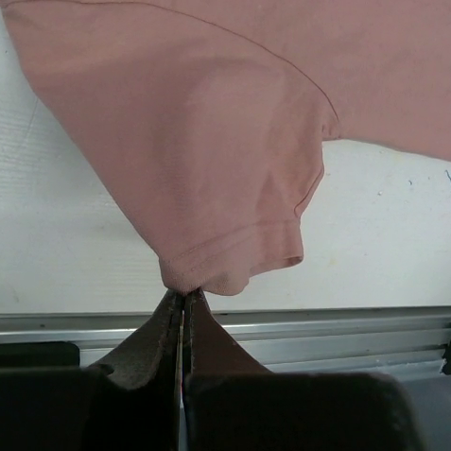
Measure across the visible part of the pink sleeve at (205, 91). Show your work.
True span: about 12.9 cm
Opposite edges: (93, 168), (267, 50)
Span in pixels = sqrt((267 - 93)^2 + (168 - 50)^2) = 210 px
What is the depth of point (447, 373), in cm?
43.6
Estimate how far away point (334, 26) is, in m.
0.235
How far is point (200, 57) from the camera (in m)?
0.212
